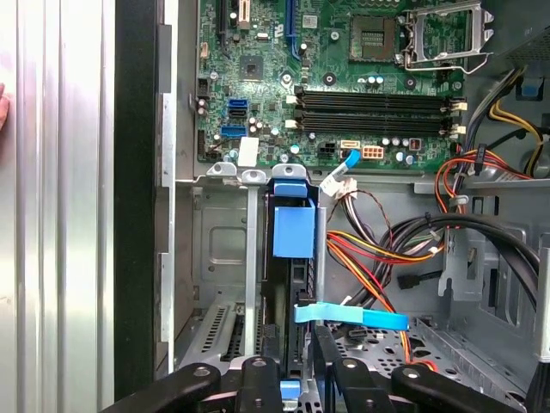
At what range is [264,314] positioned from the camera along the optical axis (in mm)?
184

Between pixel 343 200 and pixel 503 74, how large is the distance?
197 millimetres

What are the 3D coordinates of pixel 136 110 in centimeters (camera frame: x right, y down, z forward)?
(-6.5, -4.7, 15.7)

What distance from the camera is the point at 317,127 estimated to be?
12.34 inches

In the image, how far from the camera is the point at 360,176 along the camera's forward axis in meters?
0.33

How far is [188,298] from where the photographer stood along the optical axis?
0.982 feet

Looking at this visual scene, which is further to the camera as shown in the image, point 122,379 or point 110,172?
point 110,172

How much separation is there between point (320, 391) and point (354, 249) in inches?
6.05

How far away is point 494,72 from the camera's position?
1.054ft

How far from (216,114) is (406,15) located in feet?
0.66

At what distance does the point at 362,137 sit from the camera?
1.048 ft

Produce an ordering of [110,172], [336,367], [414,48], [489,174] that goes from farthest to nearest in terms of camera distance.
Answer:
1. [110,172]
2. [414,48]
3. [489,174]
4. [336,367]

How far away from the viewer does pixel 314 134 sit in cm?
31.8

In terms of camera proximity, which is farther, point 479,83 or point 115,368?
point 479,83

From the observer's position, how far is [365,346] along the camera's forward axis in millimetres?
288

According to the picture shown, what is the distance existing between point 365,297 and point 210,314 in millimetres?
134

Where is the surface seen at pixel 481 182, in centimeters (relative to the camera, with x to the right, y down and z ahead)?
(17.2, -2.4, 28.1)

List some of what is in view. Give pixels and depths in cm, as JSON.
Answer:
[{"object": "disk", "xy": [292, 231], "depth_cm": 17.8}, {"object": "flat blue ribbon", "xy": [352, 316], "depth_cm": 17.2}]
